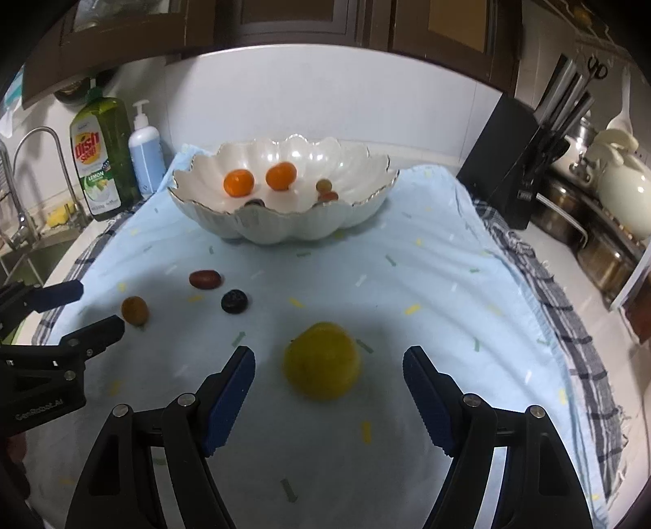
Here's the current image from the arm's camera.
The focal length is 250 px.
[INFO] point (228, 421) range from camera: 0.08 meters
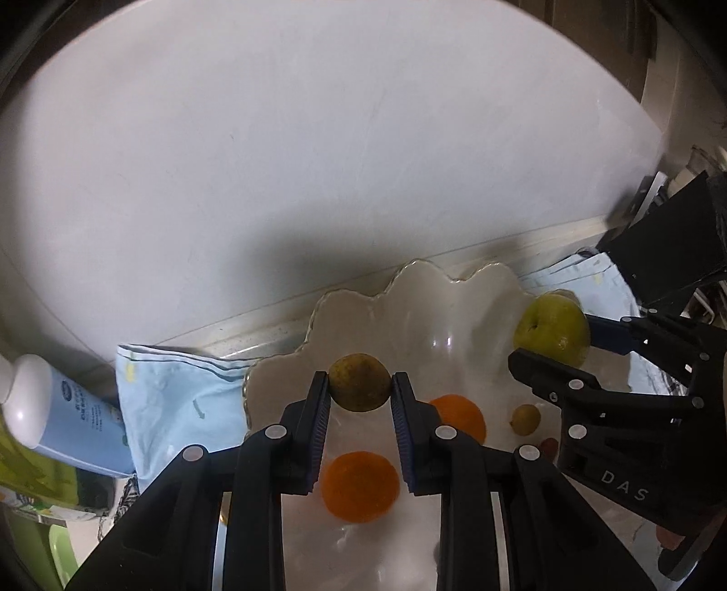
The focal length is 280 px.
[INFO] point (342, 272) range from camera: 0.18 meters
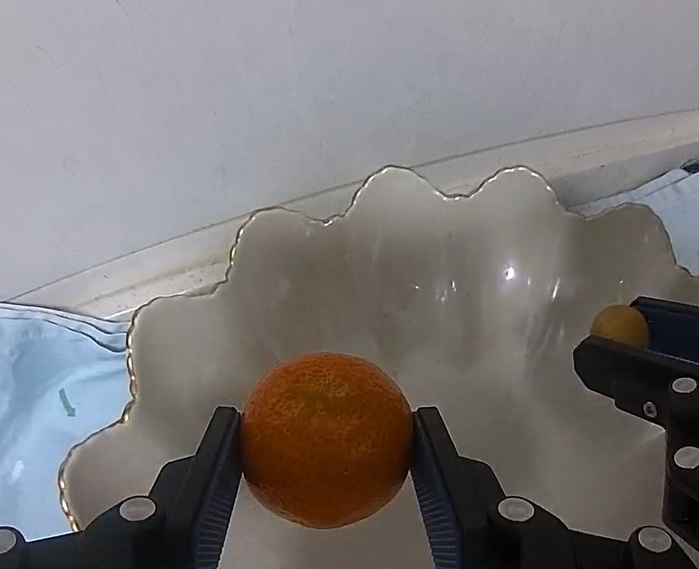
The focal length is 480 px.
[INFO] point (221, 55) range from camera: 0.15 meters
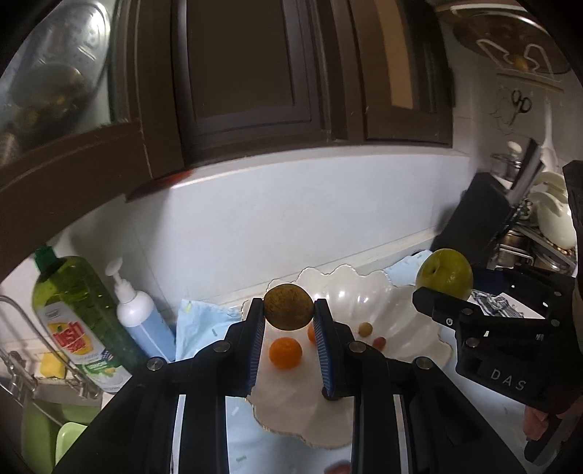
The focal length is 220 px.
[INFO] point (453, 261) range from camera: 0.13 meters
